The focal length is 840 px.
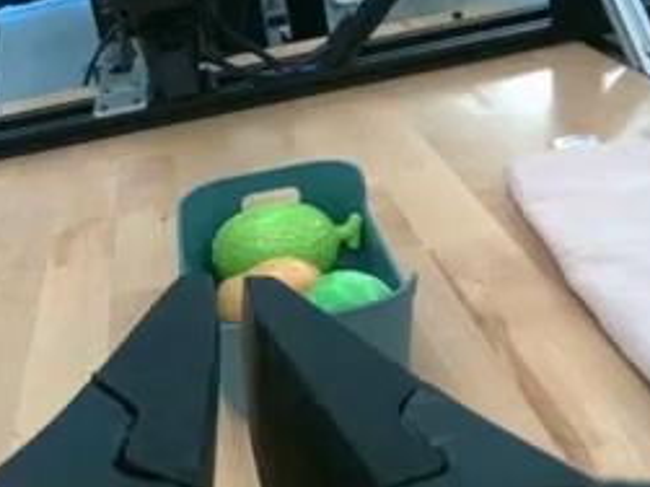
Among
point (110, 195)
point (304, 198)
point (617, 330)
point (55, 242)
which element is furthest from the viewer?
point (110, 195)

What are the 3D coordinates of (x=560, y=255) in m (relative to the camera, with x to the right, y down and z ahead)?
(0.119, 0.005, 0.471)

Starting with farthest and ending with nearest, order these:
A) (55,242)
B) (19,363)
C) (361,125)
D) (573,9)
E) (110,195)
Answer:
1. (573,9)
2. (361,125)
3. (110,195)
4. (55,242)
5. (19,363)

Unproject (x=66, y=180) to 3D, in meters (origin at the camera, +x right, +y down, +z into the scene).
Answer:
(-0.216, -0.052, 0.676)

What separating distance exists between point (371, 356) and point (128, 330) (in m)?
0.41

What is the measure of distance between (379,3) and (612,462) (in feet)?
1.63

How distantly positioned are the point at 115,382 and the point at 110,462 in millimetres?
14

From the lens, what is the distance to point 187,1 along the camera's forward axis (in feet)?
2.31

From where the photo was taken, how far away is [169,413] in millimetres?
70

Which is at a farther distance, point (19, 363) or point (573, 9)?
point (573, 9)

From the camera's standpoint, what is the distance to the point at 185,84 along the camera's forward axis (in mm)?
753

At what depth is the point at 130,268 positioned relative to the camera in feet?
1.74

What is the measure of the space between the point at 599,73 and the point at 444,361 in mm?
391

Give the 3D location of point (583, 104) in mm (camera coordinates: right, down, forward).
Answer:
(189, -105, 669)

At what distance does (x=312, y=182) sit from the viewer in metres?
0.48

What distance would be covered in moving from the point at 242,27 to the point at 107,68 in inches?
10.60

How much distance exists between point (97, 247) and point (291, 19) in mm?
765

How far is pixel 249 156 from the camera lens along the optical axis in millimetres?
664

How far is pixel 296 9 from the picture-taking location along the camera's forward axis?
4.045 ft

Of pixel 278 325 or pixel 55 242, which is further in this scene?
pixel 55 242

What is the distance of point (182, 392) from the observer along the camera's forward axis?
0.07 meters

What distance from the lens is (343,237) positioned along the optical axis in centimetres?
47.3

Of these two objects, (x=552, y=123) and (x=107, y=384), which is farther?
(x=552, y=123)
